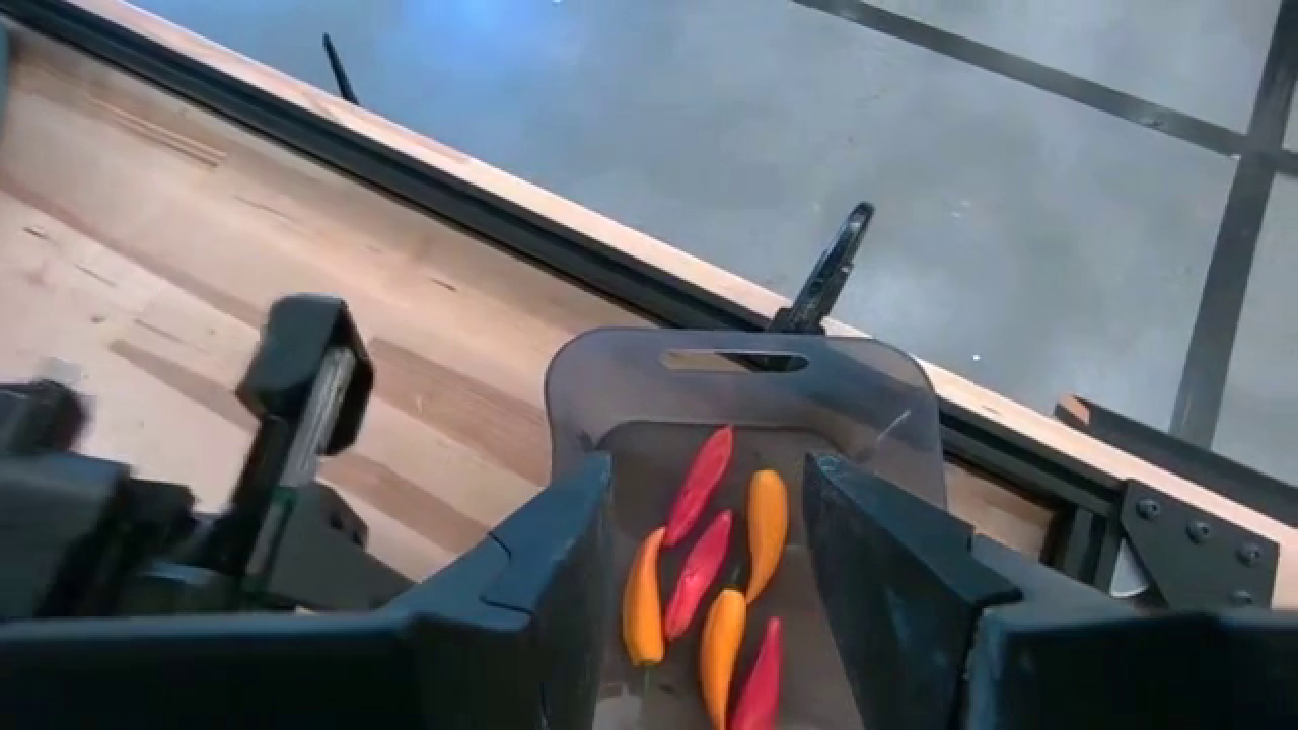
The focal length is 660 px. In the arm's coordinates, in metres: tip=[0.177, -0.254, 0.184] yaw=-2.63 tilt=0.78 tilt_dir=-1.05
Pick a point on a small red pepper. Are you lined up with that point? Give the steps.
Small red pepper: at (704, 558)
Going straight down, the gripper lands at: (694, 587)
Gap right in the image ≈ 0.004 m
Gap up in the image ≈ 0.011 m
Image right, in the arm's axes = (cos(yaw), sin(yaw)) = (cos(-2.63), sin(-2.63)) = (-0.872, -0.490)
Image up, in the arm's axes = (-sin(yaw), cos(yaw)) = (0.490, -0.872)
Move = gap right · image right + gap up · image up = 0.004 · (-0.872, -0.490) + 0.011 · (0.490, -0.872) = (0.002, -0.012) m
Goal = tip + move = (0.177, -0.254) + (0.002, -0.012) = (0.179, -0.266) m
Length of the move = √(0.002² + (-0.012)²) = 0.012 m
Lined up (within 0.02 m)? 0.012 < 0.02, so yes
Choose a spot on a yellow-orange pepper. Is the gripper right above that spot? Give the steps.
Yellow-orange pepper: at (641, 605)
Going straight down, the gripper lands at: (694, 587)
Gap right in the image ≈ -0.022 m
Gap up in the image ≈ -0.007 m
Image right, in the arm's axes = (cos(yaw), sin(yaw)) = (cos(-2.63), sin(-2.63)) = (-0.872, -0.490)
Image up, in the arm's axes = (-sin(yaw), cos(yaw)) = (0.490, -0.872)
Move = gap right · image right + gap up · image up = -0.022 · (-0.872, -0.490) + (-0.007) · (0.490, -0.872) = (0.016, 0.017) m
Goal = tip + move = (0.177, -0.254) + (0.016, 0.017) = (0.193, -0.237) m
Length of the move = √(0.016² + 0.017²) = 0.023 m
Lined up (within 0.02 m)? 0.023 ≥ 0.02, so no
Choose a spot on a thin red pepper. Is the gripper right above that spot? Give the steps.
Thin red pepper: at (710, 465)
Going straight down, the gripper lands at: (694, 587)
Gap right in the image ≈ 0.007 m
Gap up in the image ≈ 0.052 m
Image right, in the arm's axes = (cos(yaw), sin(yaw)) = (cos(-2.63), sin(-2.63)) = (-0.872, -0.490)
Image up, in the arm's axes = (-sin(yaw), cos(yaw)) = (0.490, -0.872)
Move = gap right · image right + gap up · image up = 0.007 · (-0.872, -0.490) + 0.052 · (0.490, -0.872) = (0.019, -0.049) m
Goal = tip + move = (0.177, -0.254) + (0.019, -0.049) = (0.196, -0.303) m
Length of the move = √(0.019² + (-0.049)²) = 0.053 m
Lined up (within 0.02 m)? 0.053 ≥ 0.02, so no
